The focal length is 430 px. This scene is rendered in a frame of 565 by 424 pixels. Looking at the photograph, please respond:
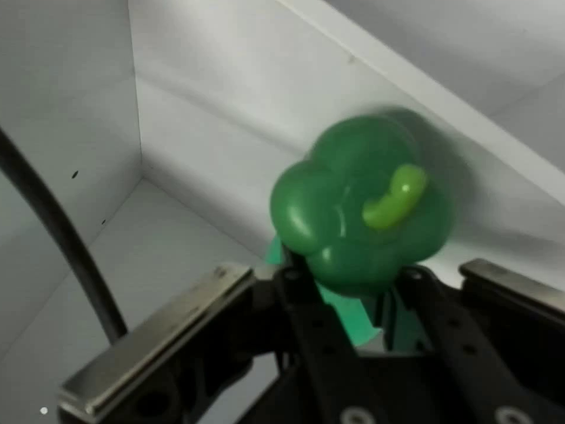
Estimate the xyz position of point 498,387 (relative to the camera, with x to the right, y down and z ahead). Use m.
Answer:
(0.037, 0.031, 0.078)

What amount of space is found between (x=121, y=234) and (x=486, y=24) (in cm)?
30.1

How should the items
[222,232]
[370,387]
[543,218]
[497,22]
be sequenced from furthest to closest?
[222,232] > [497,22] > [543,218] > [370,387]

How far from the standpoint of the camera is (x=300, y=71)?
0.143 meters

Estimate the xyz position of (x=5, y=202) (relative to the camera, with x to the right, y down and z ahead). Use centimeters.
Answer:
(-11.3, -0.4, 17.0)

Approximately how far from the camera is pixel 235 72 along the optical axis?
0.538ft

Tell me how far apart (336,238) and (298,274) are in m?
0.016

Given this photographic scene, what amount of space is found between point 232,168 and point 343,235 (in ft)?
0.439

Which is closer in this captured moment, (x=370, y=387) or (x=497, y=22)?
(x=370, y=387)

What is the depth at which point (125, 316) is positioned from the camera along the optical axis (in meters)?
0.331

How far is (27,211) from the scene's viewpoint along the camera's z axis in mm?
194

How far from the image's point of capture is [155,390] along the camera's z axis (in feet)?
0.275

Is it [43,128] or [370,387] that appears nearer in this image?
[370,387]

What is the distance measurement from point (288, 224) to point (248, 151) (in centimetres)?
9.5

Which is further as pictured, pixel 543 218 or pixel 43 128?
pixel 43 128

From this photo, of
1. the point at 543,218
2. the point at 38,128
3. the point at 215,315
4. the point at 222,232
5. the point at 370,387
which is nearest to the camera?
the point at 370,387

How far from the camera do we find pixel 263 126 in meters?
0.184

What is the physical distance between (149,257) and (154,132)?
4.94 inches

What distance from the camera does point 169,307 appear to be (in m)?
0.109

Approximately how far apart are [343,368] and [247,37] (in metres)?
0.109

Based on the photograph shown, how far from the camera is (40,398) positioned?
308 millimetres

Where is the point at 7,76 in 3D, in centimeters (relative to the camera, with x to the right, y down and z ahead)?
(-8.2, -4.1, 12.5)

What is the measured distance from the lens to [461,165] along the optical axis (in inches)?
5.42
